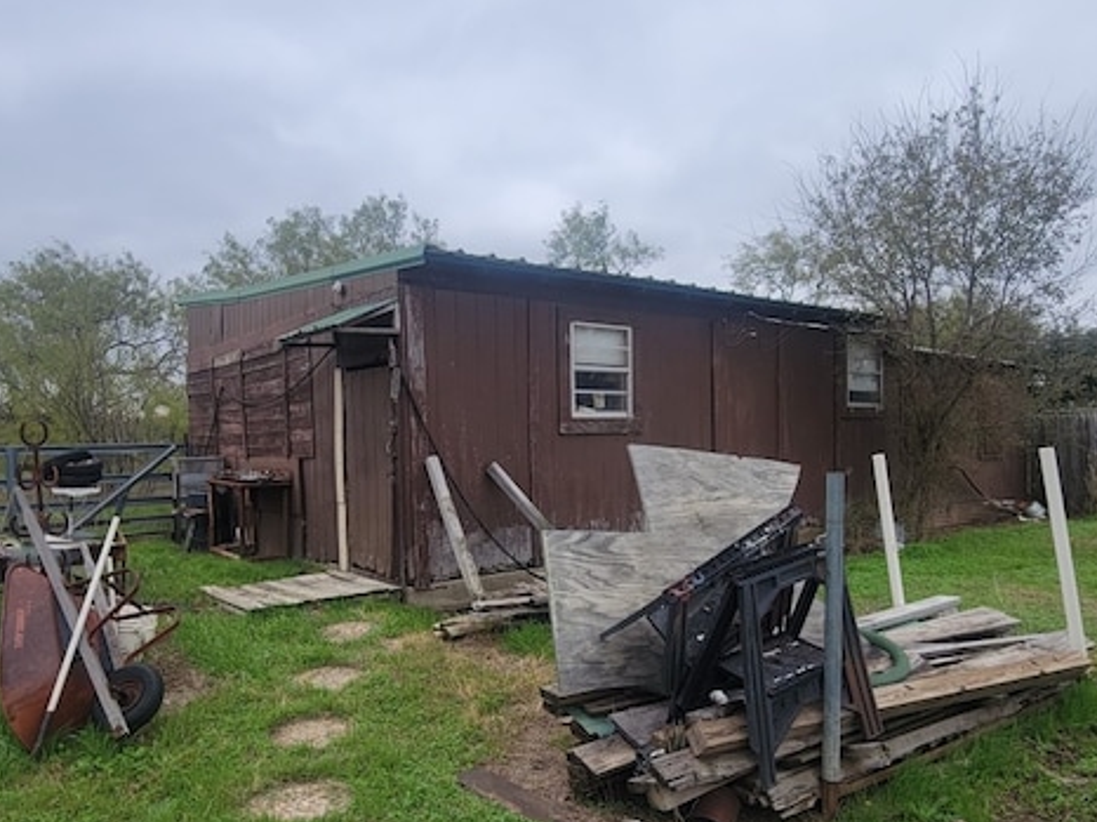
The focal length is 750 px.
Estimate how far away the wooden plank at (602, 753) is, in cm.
284.2
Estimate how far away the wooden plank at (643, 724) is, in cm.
295.9
